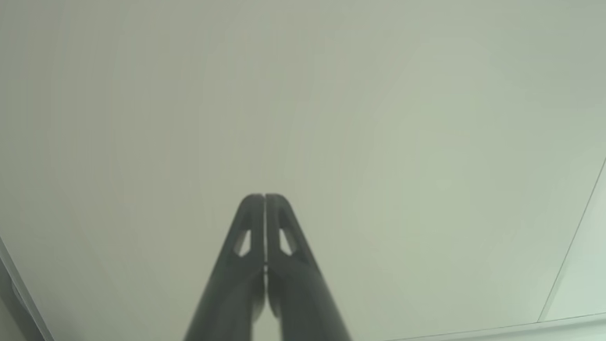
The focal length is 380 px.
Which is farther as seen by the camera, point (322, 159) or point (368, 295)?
point (368, 295)

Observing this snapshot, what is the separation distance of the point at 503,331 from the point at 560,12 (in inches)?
29.58

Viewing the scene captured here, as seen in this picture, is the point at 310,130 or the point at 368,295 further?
the point at 368,295

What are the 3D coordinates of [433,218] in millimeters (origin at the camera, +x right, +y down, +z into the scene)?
(261, 98, 790)

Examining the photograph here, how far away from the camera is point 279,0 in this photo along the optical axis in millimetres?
553

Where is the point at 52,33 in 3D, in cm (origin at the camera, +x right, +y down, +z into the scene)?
(-36.3, -20.0, 52.2)

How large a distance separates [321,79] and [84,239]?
532 millimetres

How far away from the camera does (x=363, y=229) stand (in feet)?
2.552

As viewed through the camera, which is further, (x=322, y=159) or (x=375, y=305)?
(x=375, y=305)

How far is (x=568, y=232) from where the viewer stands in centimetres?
85.6

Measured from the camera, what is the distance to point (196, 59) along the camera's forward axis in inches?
22.53

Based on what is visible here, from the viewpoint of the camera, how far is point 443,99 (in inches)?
26.39

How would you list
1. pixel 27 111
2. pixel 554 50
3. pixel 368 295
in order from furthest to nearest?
pixel 368 295
pixel 554 50
pixel 27 111

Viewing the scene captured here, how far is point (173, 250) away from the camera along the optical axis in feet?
2.414

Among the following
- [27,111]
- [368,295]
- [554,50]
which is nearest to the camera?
[27,111]

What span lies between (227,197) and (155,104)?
0.693ft

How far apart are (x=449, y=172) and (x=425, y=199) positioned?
6.8 centimetres

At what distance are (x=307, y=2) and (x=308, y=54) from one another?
0.074 m

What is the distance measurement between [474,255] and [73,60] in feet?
2.806

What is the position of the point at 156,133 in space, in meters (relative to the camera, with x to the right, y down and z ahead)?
(-0.243, -0.062, 0.617)

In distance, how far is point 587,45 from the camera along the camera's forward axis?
66.3 centimetres

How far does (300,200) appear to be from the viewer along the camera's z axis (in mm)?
722

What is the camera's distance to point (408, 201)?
0.761 meters
